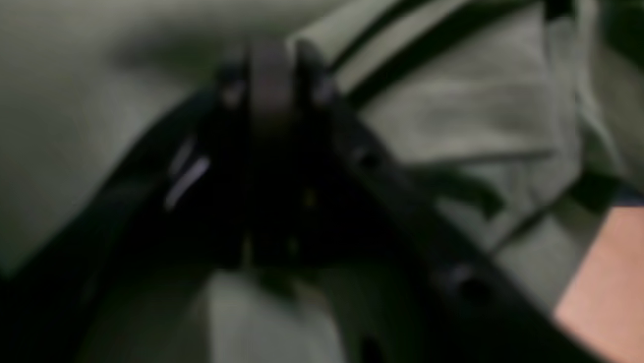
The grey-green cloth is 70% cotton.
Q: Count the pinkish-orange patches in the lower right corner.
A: One
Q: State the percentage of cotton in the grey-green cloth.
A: The grey-green cloth is 70% cotton.
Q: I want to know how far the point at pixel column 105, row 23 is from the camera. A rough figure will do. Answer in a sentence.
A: The depth is 11 centimeters.
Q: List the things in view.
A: Grey-green cloth, a blurry black shape, a pinkish-orange patch
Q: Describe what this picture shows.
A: A dark, blurry close-up shows rumpled grey-green cloth with a black shape in front of it and a small pinkish-orange patch at the right edge.
